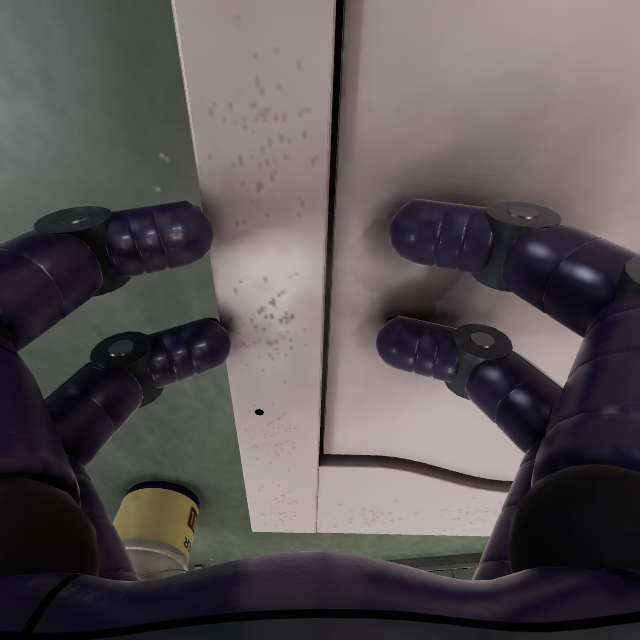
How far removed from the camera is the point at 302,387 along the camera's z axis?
0.172m

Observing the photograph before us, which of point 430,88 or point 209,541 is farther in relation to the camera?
point 209,541

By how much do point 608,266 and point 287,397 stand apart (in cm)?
12.7

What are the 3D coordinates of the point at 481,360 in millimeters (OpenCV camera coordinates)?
(52, 13, 127)

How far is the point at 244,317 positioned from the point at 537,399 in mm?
100

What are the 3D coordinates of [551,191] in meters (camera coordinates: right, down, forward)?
(0.074, -0.041, 0.128)

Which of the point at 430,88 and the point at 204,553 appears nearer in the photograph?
the point at 430,88

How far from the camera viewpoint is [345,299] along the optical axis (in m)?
0.152

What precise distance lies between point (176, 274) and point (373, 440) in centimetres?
90.4

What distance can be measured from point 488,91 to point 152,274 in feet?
3.293

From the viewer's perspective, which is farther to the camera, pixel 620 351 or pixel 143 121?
pixel 143 121

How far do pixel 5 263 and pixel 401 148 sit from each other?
4.20 inches

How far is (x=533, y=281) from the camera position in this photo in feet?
0.319

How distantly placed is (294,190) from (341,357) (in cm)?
7.5

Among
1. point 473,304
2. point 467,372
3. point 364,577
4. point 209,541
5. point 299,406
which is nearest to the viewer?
point 364,577

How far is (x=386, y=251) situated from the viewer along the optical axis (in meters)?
0.140

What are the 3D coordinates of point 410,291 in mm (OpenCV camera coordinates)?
(34, -11, 150)

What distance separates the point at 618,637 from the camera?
0.096 ft

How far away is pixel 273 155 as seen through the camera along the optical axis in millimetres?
116

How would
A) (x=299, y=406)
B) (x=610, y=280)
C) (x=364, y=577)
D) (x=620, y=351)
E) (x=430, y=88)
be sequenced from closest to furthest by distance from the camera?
(x=364, y=577)
(x=620, y=351)
(x=610, y=280)
(x=430, y=88)
(x=299, y=406)

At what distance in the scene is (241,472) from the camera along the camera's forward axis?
1.496 metres

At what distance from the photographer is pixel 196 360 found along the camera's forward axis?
0.453 ft

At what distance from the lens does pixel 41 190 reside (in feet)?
2.862
